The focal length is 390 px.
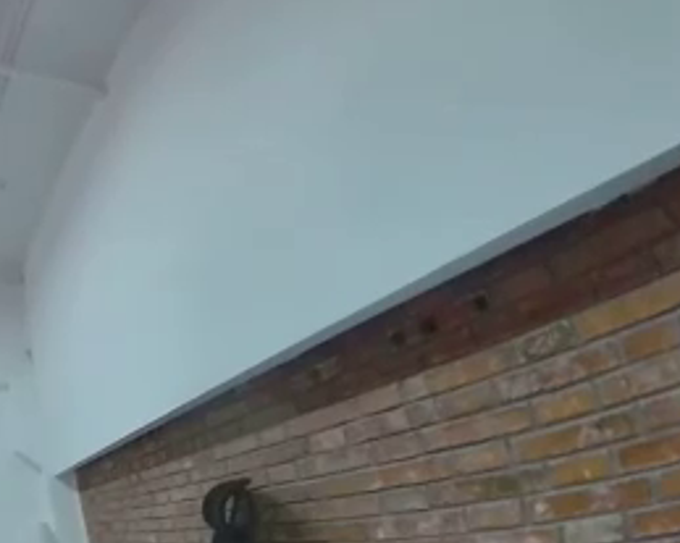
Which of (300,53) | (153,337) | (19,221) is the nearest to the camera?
(300,53)

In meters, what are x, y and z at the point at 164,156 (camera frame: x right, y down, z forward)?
(-0.576, -0.431, 1.348)

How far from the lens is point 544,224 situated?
70.7 centimetres

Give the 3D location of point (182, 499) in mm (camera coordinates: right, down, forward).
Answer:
(-550, 826, 1213)

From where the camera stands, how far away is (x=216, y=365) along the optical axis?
1.03 meters

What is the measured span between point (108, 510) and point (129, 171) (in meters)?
1.65

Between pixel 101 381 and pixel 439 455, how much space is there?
1365 mm

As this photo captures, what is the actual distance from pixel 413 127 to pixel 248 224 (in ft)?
1.50

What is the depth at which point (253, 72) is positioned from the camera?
1138mm

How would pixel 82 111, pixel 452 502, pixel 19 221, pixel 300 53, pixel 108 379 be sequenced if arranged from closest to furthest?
pixel 452 502, pixel 300 53, pixel 108 379, pixel 82 111, pixel 19 221

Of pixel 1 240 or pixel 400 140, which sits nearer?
pixel 400 140

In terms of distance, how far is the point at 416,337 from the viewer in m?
0.90

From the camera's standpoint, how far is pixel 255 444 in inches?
42.49

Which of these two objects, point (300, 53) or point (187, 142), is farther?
point (187, 142)

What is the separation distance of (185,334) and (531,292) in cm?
89.7

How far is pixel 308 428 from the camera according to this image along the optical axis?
996 mm

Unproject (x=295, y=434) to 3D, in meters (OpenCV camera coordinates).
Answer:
(-0.104, 0.429, 1.013)

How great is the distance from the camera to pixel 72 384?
1.61m

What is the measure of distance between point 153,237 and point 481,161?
1032 mm

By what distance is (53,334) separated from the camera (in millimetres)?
1825

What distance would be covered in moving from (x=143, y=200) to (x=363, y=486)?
1.21m

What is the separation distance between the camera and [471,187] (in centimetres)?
75.3

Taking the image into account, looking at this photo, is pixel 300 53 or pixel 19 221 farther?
pixel 19 221
